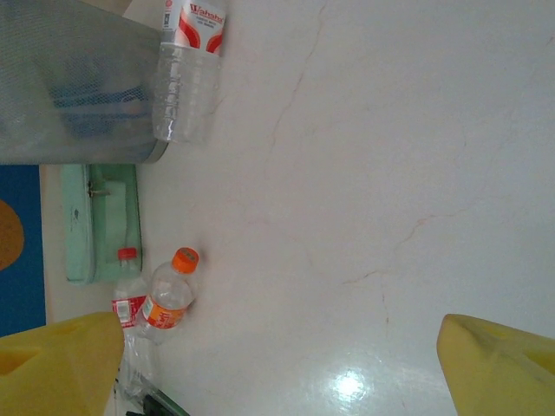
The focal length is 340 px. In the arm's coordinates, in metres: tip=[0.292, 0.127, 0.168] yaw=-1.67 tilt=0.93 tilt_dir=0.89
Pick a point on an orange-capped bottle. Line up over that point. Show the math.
Orange-capped bottle: pixel (174, 285)
Going straight down, the gripper lands at: (481, 264)
Offset right in the image ≈ -0.339 m
Offset up in the image ≈ -0.068 m
Image right, in the arm's axes = (cos(yaw), sin(yaw)) = (cos(-1.67), sin(-1.67)) = (-0.099, -0.995)
Image up, in the arm's axes = (-sin(yaw), cos(yaw)) = (0.995, -0.099)
Move = offset right × image right + offset up × image up = -0.339 × (-0.099, -0.995) + (-0.068) × (0.995, -0.099) = (-0.034, 0.344) m
New position = tip + move = (0.292, 0.127) + (-0.034, 0.344) = (0.258, 0.471) m
Length of the move = √((-0.034)² + 0.344²) = 0.346 m
Lined up to begin with (within 0.02 m)? 0.346 ≥ 0.02, so no
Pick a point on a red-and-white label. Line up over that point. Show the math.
Red-and-white label: pixel (193, 23)
Going straight down, the gripper lands at: (481, 264)
Offset right in the image ≈ -0.261 m
Offset up in the image ≈ 0.226 m
Image right, in the arm's axes = (cos(yaw), sin(yaw)) = (cos(-1.67), sin(-1.67)) = (-0.099, -0.995)
Image up, in the arm's axes = (-sin(yaw), cos(yaw)) = (0.995, -0.099)
Move = offset right × image right + offset up × image up = -0.261 × (-0.099, -0.995) + 0.226 × (0.995, -0.099) = (0.251, 0.237) m
New position = tip + move = (0.292, 0.127) + (0.251, 0.237) = (0.543, 0.364) m
Length of the move = √(0.251² + 0.237²) = 0.345 m
Lined up to begin with (within 0.02 m)? 0.345 ≥ 0.02, so no
